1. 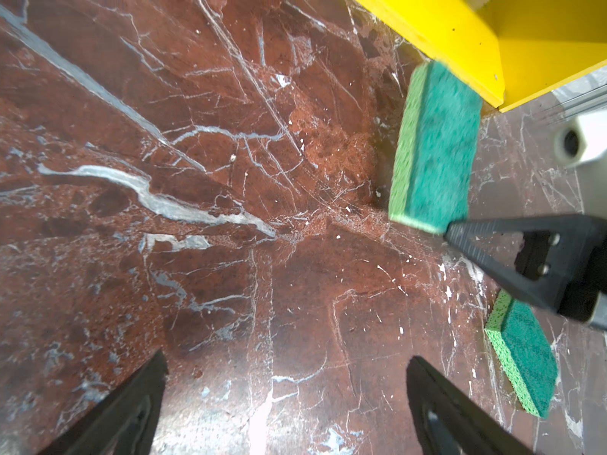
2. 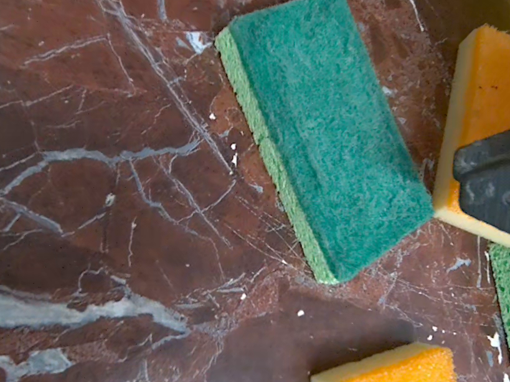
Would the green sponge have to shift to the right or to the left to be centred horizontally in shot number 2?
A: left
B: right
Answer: A
